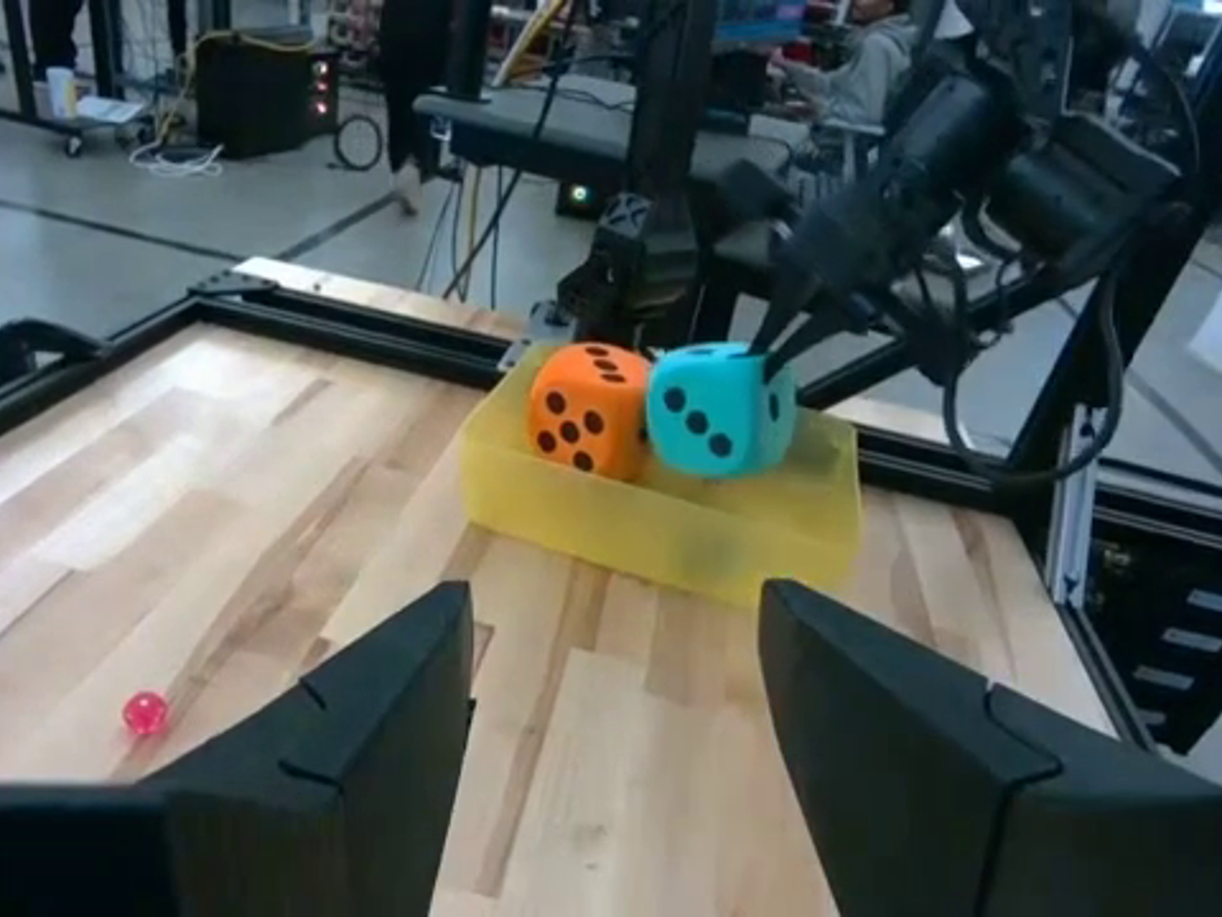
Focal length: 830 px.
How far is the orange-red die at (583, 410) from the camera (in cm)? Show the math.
Real span ~ 7.8 cm
Edge pixels: (531, 407), (642, 414)
Span in pixels = sqrt((642 - 531)**2 + (414 - 407)**2) = 111 px
Distance = focal length * real span / span in pixels = 830 * 7.8 / 111 = 58.3 cm
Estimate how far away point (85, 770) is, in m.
0.354
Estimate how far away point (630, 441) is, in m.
0.574
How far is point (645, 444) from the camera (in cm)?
58.8
